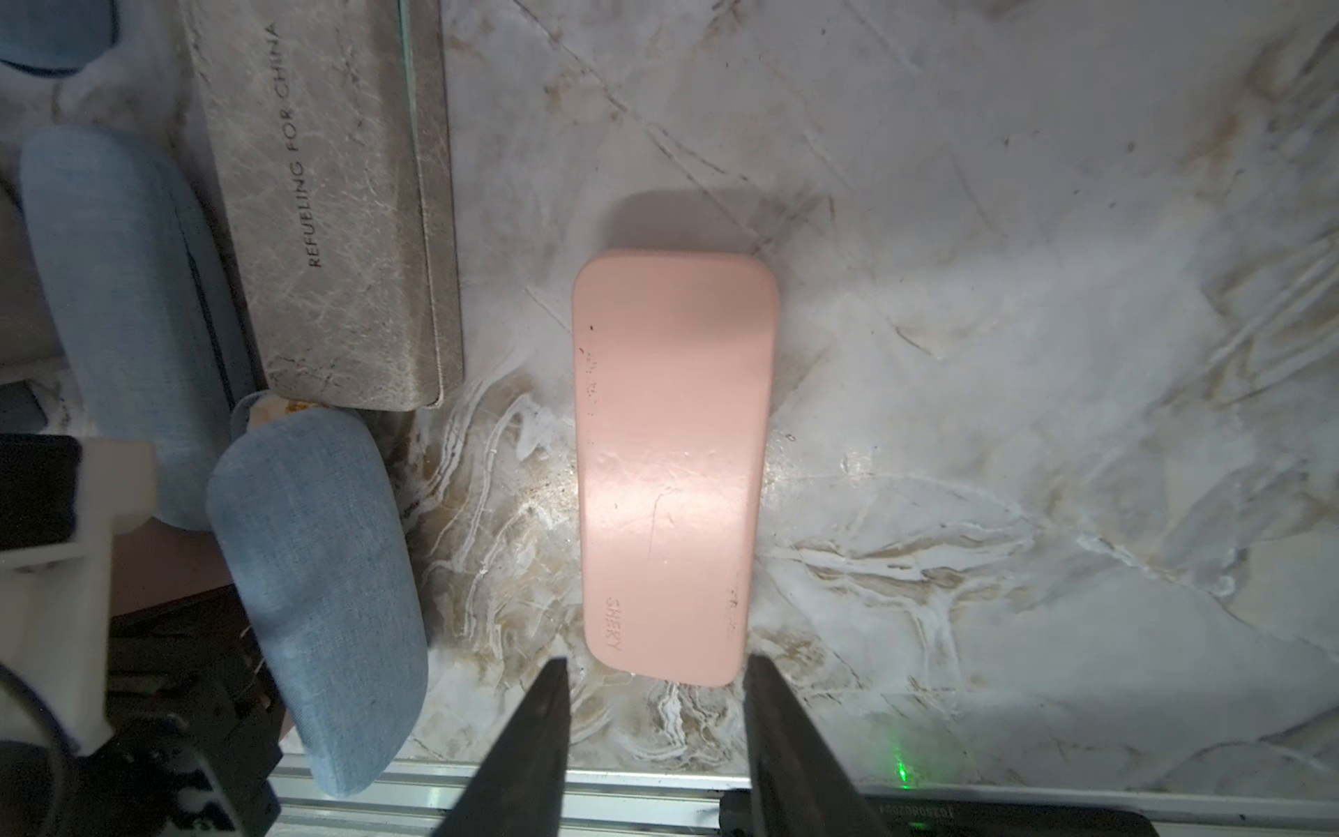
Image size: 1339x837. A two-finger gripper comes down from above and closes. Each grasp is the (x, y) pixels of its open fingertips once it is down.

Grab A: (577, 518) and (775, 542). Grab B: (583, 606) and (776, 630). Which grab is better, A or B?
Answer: A

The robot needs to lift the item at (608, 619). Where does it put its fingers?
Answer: [[570, 461], [785, 483]]

